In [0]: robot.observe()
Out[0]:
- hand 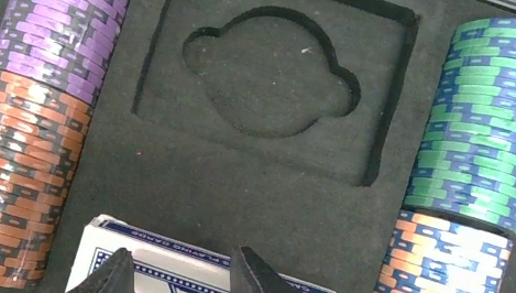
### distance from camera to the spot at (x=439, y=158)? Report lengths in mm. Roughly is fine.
173 mm

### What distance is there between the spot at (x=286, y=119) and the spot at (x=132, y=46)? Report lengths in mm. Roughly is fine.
67 mm

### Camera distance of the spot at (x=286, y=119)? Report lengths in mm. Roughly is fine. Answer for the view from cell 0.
197 mm

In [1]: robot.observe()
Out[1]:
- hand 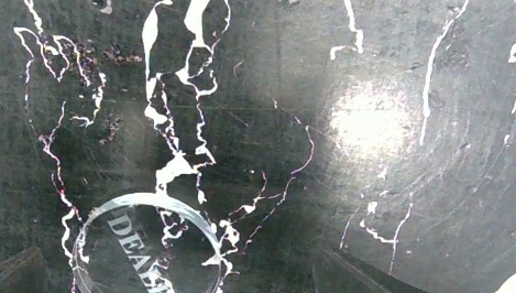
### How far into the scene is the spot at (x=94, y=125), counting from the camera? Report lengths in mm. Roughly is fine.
163 mm

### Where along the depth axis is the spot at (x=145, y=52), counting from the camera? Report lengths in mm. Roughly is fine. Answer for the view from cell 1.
157 mm

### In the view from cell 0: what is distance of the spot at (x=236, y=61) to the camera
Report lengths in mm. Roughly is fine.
197 mm

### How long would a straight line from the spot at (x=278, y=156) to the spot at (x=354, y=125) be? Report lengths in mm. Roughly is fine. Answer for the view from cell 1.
28 mm

